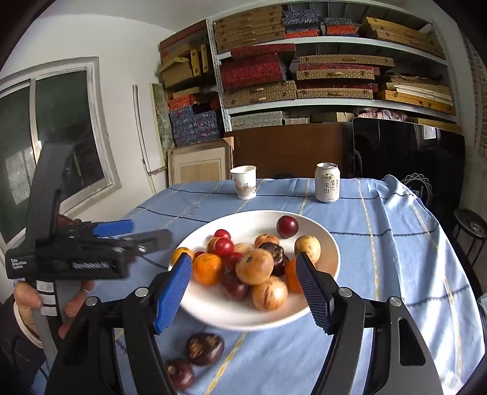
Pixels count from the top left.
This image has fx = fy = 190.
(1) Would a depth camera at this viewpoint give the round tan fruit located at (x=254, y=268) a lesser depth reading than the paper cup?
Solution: yes
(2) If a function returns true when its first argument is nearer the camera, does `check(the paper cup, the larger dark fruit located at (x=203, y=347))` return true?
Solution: no
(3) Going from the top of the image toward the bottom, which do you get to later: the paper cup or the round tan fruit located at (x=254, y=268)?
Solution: the round tan fruit
